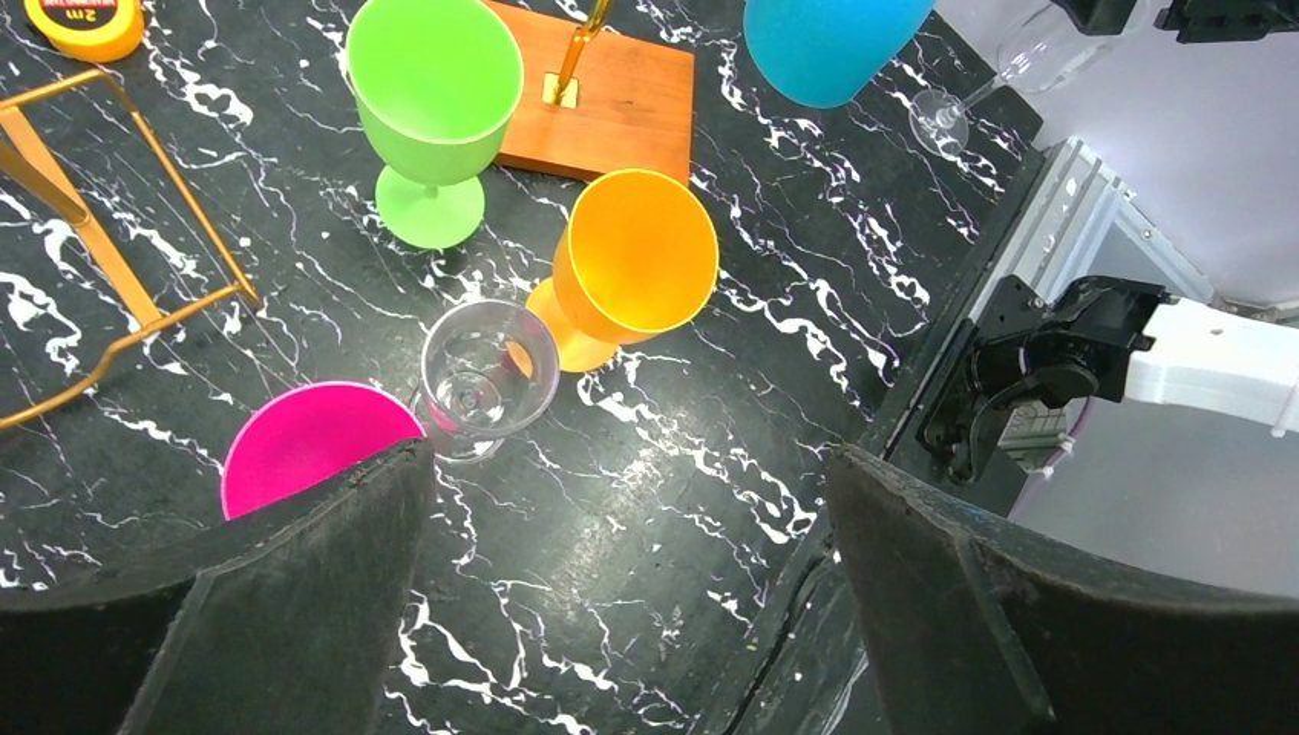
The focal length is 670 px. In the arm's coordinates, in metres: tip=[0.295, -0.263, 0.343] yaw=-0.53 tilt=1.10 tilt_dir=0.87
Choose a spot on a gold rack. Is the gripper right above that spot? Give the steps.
Gold rack: pixel (34, 179)
Where the gripper would land: (480, 487)
Offset right in the picture ≈ -0.231 m
Offset up in the picture ≈ 0.144 m
Picture right, in the arm's axes = (cos(yaw), sin(yaw)) = (cos(-0.53), sin(-0.53)) = (0.863, -0.506)
Picture up, in the arm's axes = (-sin(yaw), cos(yaw)) = (0.506, 0.863)
Move = offset right · picture right + offset up · picture up = -0.231 · (0.863, -0.506) + 0.144 · (0.506, 0.863) = (-0.126, 0.241) m
Goal = tip + move = (0.295, -0.263) + (-0.126, 0.241) = (0.169, -0.022) m
Distance to move = √((-0.126)² + 0.241²) = 0.272 m
Lined up (within 0.02 m)? 0.272 ≥ 0.02, so no
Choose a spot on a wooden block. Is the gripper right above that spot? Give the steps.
Wooden block: pixel (624, 130)
Where the gripper would land: (480, 487)
Offset right in the picture ≈ 0.093 m
Offset up in the picture ≈ 0.269 m
Picture right, in the arm's axes = (cos(yaw), sin(yaw)) = (cos(-0.53), sin(-0.53)) = (0.863, -0.506)
Picture up, in the arm's axes = (-sin(yaw), cos(yaw)) = (0.506, 0.863)
Move = offset right · picture right + offset up · picture up = 0.093 · (0.863, -0.506) + 0.269 · (0.506, 0.863) = (0.216, 0.185) m
Goal = tip + move = (0.295, -0.263) + (0.216, 0.185) = (0.511, -0.078) m
Distance to move = √(0.216² + 0.185²) = 0.284 m
Lined up (within 0.02 m)? 0.284 ≥ 0.02, so no
